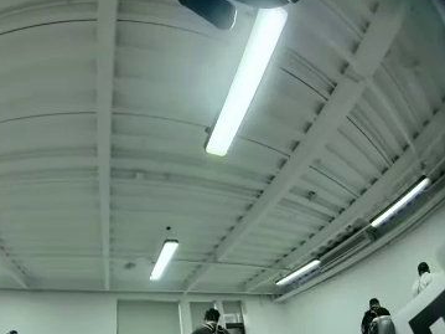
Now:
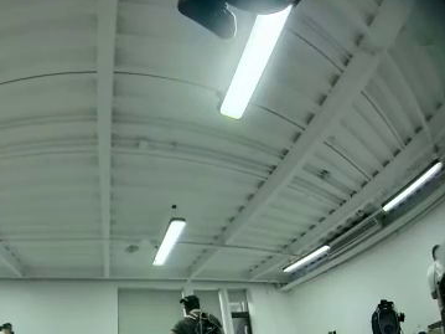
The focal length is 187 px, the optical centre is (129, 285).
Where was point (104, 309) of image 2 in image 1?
[104, 319]
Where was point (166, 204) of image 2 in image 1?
[161, 226]
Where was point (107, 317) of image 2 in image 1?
[106, 326]
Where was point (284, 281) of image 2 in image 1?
[278, 293]
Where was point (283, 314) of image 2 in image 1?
[277, 325]
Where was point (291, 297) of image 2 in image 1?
[285, 308]
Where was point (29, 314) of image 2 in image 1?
[33, 323]
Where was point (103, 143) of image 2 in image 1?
[103, 173]
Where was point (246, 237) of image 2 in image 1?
[237, 254]
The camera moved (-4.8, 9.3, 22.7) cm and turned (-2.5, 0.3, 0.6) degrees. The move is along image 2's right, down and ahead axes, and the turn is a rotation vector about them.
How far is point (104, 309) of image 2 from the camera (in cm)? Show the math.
Same point in image 1: (104, 319)
Lens distortion: small
Without the rotation = (104, 319) rotated by (2.5, -0.3, -0.6) degrees = (103, 311)
Disparity in y = 311 − 309 = 2 px, too small to triangulate
Depth by eye ≈ 401.1 cm
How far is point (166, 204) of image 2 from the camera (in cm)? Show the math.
Same point in image 1: (161, 226)
Lens distortion: too large to triangulate
Depth by eye ≈ 224.3 cm
